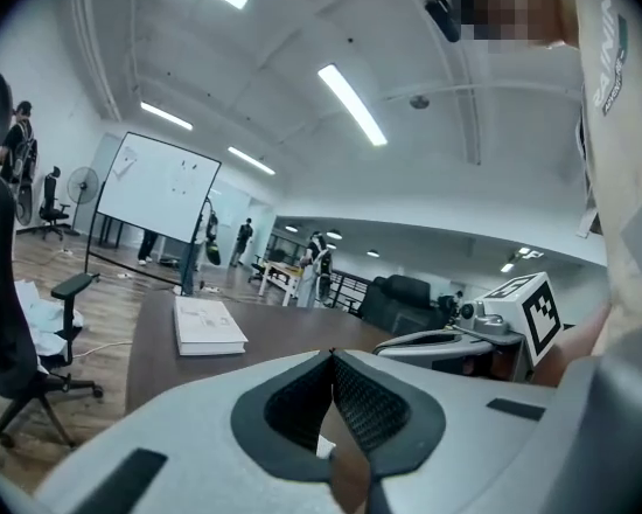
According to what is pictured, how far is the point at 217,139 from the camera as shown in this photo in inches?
151.58

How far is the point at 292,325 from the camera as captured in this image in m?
0.744

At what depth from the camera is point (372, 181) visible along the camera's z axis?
11.323 feet

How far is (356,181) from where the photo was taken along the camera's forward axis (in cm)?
372.1

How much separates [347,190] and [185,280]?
3491 millimetres

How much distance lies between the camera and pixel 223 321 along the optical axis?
18.71 inches

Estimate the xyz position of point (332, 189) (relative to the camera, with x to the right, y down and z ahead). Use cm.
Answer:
(26.5, -164.1, 416.7)

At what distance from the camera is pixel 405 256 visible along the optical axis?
15.416 ft

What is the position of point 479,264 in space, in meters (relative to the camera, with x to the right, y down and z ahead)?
(4.017, 0.162, 3.583)

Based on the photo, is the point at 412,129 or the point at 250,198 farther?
the point at 250,198

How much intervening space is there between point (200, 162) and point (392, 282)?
2084 millimetres

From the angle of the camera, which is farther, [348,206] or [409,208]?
[348,206]

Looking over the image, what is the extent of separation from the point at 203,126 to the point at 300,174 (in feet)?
9.928

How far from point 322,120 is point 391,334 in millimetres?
3783

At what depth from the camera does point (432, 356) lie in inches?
4.58

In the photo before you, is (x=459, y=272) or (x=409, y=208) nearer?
(x=409, y=208)

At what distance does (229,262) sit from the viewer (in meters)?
4.700
